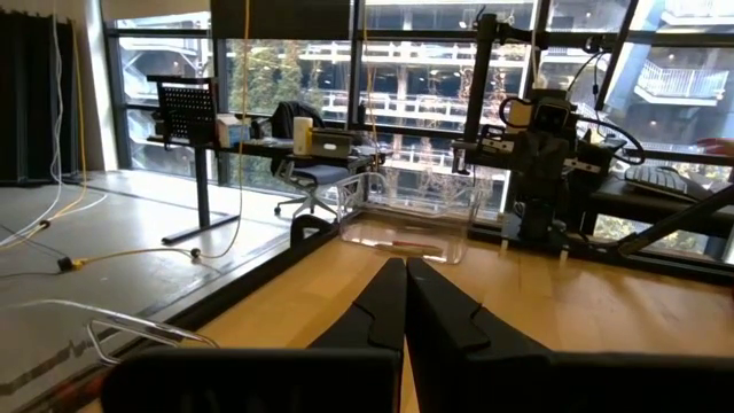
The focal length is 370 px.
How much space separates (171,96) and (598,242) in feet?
8.127

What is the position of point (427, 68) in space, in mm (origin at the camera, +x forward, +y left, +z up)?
(3160, -485, 1210)

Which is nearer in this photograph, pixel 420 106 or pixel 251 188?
pixel 420 106

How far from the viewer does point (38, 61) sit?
3.714 meters

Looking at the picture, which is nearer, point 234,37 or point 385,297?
point 385,297

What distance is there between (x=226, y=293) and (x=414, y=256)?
0.319 meters

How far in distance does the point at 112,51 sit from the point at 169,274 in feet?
10.573

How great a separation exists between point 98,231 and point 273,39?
224.6cm

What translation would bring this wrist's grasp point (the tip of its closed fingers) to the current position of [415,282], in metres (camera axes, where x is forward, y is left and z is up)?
(-0.025, 0.000, 0.003)

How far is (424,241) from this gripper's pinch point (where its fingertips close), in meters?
0.617

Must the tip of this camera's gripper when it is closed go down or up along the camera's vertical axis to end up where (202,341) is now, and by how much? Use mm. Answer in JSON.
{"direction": "down", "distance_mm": 117}

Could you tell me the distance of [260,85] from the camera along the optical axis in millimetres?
3645

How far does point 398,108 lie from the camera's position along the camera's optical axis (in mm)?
3316

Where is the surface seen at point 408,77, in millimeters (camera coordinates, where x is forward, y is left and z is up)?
(3226, -335, 1154)

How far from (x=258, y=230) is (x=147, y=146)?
87.59 inches

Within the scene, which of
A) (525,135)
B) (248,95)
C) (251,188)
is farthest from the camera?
(251,188)

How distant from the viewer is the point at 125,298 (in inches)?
79.57

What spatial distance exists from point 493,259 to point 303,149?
5.622ft

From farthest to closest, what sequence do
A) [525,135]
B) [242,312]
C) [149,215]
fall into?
[149,215] → [525,135] → [242,312]

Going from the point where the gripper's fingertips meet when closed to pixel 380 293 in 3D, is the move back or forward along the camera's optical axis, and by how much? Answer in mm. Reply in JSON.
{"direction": "back", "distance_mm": 32}

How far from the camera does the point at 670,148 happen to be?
2650mm

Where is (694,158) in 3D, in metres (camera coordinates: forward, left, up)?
(2.586, -2.281, 0.361)

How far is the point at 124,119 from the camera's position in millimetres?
4322

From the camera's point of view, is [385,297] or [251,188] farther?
[251,188]

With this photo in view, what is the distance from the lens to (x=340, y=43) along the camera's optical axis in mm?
3333

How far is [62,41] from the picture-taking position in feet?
12.528

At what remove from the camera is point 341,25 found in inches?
129.44
